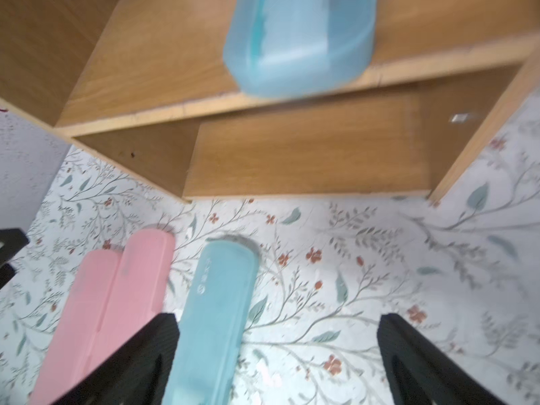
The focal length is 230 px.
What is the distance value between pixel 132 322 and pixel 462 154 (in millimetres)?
382

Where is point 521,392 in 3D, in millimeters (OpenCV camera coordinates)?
(193, 136, 168)

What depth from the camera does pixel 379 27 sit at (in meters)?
0.11

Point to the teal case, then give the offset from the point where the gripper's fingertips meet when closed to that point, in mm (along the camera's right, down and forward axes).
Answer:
(216, 315), offset (-63, 69, 163)

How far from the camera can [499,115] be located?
119 millimetres

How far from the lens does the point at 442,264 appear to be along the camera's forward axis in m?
0.21

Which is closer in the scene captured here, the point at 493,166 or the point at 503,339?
the point at 503,339

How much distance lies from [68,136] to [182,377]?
247 mm

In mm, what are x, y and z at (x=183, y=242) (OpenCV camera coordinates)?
(-125, 54, 333)

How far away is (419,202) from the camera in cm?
23.8

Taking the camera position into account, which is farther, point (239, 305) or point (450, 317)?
point (239, 305)

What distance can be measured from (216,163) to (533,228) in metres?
0.35

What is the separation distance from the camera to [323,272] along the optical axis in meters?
0.25

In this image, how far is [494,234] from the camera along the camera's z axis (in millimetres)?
207

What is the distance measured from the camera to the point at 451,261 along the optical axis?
21.1 cm

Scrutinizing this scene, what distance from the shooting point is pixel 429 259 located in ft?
0.71

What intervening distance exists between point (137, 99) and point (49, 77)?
0.301 ft

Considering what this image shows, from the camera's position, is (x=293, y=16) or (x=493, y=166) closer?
(x=293, y=16)
